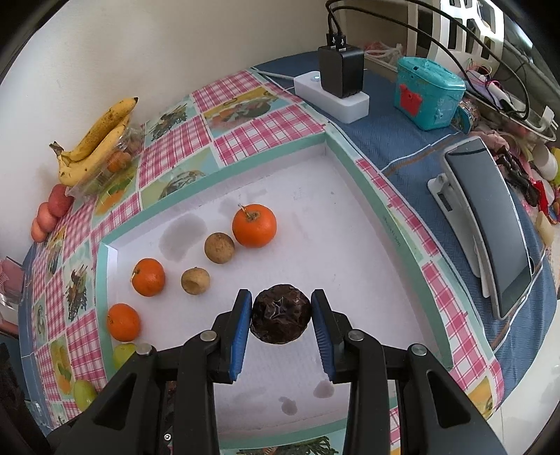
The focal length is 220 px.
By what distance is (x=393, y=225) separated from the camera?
14.4cm

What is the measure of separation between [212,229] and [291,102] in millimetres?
208

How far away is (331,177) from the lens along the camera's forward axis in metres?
0.201

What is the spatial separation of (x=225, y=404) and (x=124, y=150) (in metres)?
0.390

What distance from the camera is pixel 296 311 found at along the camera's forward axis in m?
0.107

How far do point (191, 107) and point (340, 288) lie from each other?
0.405 meters

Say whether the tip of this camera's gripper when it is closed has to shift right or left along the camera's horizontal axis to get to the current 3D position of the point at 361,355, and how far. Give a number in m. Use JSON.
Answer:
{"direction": "right", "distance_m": 0.028}

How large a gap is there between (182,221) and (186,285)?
0.083 meters

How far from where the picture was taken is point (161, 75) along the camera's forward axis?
0.299 meters

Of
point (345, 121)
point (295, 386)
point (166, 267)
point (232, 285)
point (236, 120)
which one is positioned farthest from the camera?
point (236, 120)

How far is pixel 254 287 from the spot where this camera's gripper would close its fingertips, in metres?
0.049

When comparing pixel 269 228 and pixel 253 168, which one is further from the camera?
pixel 253 168

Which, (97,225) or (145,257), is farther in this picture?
(97,225)

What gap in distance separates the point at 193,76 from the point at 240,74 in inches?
4.15

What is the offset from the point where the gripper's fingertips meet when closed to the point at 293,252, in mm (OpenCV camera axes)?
(11, -27, 50)

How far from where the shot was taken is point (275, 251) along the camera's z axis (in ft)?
0.598

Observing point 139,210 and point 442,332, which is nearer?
point 442,332

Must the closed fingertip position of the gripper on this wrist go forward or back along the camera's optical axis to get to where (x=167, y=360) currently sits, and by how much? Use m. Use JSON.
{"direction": "back", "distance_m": 0.064}

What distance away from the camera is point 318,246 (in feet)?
0.579

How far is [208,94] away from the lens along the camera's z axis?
0.339m

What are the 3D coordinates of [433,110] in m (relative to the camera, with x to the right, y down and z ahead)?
(0.191, -0.162, 0.177)

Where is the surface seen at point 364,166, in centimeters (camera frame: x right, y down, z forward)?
(9.0, -7.7, 20.2)

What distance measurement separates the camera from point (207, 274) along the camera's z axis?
17.0 centimetres

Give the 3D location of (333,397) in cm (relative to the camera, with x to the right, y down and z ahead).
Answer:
(4.1, 11.8, 12.7)

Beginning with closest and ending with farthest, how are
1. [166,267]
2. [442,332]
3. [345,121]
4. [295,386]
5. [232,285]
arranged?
[442,332]
[295,386]
[232,285]
[166,267]
[345,121]

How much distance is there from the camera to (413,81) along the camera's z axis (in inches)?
6.65

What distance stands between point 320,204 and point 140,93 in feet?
1.492
